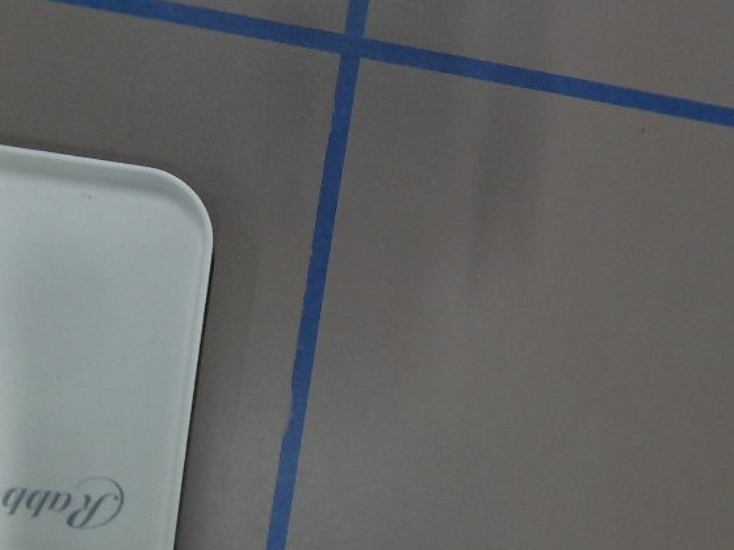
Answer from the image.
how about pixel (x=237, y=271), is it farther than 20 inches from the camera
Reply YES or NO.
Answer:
NO
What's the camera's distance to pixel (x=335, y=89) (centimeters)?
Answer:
Approx. 31.2 centimeters
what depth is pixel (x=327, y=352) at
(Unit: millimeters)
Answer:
Approx. 317 millimeters
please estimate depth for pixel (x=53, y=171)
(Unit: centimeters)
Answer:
Approx. 29.6 centimeters
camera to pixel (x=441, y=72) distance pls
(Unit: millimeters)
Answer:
Approx. 318 millimeters
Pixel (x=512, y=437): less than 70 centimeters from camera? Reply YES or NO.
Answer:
YES
